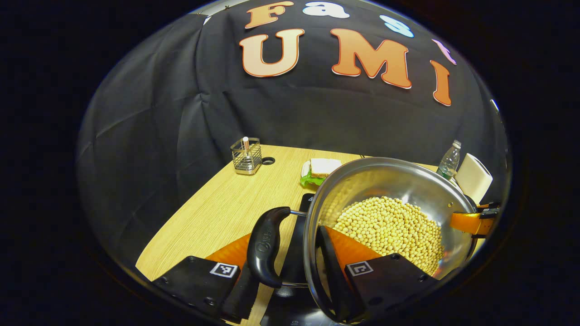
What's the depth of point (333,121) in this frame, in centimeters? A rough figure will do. 58 cm
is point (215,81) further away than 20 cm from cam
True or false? True
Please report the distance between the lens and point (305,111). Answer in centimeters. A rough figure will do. 59 cm
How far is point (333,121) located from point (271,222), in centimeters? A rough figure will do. 58 cm
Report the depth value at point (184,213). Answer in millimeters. 285 mm
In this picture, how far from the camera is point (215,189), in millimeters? 389 mm
